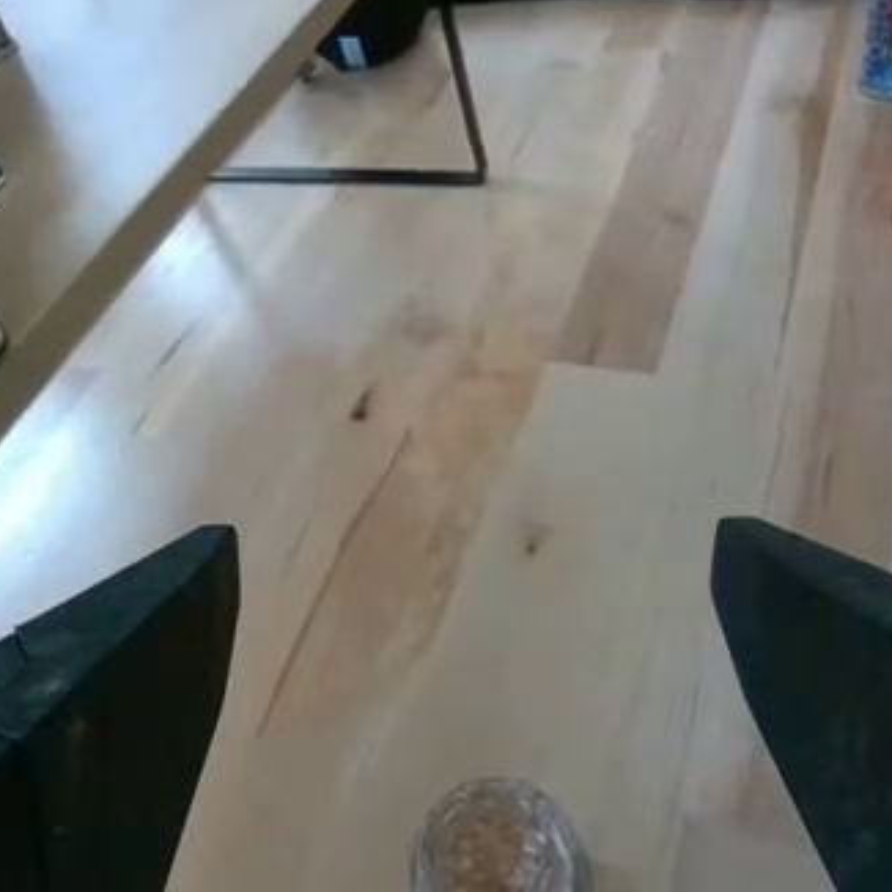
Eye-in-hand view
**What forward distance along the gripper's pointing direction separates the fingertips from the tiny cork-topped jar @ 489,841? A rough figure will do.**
The tiny cork-topped jar @ 489,841 lies ahead of the gripper tips, along the gripper axis, by 6 cm.

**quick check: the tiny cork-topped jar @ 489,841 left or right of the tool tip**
In this image, the tiny cork-topped jar @ 489,841 sits on the gripper's right.

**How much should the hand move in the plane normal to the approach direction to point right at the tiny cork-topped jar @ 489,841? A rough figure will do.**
To line the gripper up with the tiny cork-topped jar @ 489,841 in its own frame, it should move 1 cm to the right and 10 cm down.

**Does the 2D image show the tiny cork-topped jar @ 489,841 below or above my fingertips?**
In the 2D image, the tiny cork-topped jar @ 489,841 is below the fingertips.

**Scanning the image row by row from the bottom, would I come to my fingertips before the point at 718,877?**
No.

